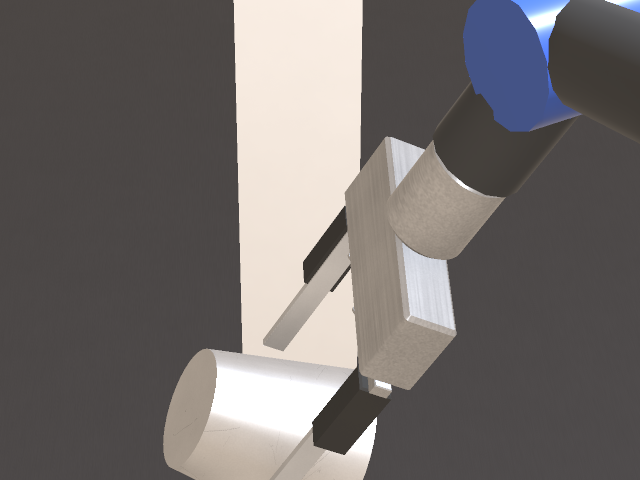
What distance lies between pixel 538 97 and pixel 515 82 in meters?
0.015

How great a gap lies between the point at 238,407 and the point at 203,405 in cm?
1.9

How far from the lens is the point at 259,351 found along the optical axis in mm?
1599

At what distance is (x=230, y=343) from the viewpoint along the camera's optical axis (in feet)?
8.830

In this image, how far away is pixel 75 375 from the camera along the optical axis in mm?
2628

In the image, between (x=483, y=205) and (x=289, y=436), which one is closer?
(x=483, y=205)

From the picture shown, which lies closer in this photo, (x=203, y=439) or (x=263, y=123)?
(x=203, y=439)

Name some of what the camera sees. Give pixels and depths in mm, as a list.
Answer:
- cup [254, 418]: 912 mm

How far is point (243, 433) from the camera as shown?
2.985 feet

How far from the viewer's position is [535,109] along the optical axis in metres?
0.761

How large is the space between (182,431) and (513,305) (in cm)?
187.0

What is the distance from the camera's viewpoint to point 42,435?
8.262 ft

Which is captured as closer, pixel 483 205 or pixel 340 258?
pixel 483 205

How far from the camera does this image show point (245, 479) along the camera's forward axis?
3.017 feet

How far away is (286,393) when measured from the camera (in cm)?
92.2

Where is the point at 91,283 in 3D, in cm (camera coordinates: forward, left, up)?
(281.6, 33.5, -6.4)

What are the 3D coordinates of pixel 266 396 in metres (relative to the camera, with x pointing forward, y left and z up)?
(0.917, 0.026, -0.075)

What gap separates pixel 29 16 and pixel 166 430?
2.690 meters
